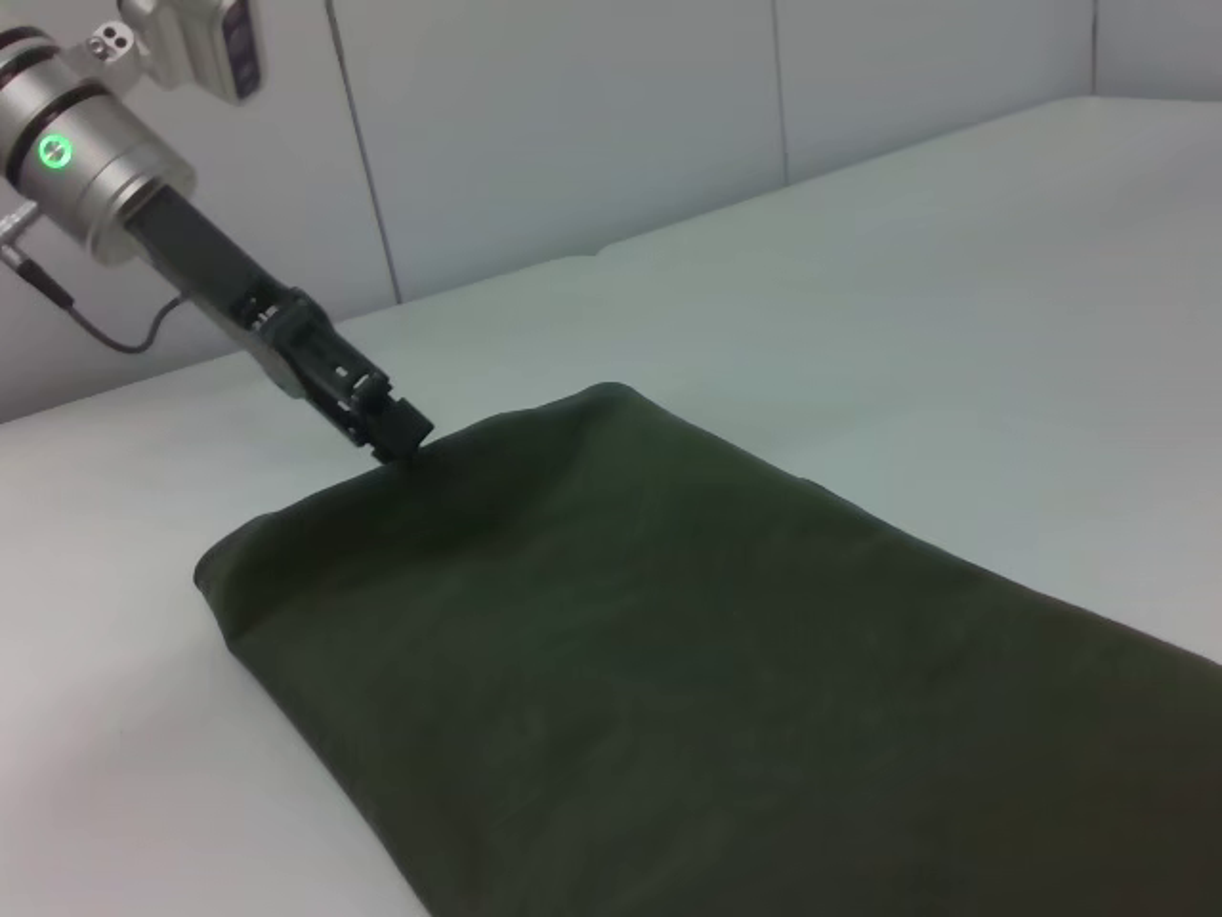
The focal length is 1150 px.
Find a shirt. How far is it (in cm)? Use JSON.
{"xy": [726, 669], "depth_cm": 39.7}
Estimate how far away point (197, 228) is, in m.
0.50
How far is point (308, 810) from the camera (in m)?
0.37
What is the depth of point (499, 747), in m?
0.38
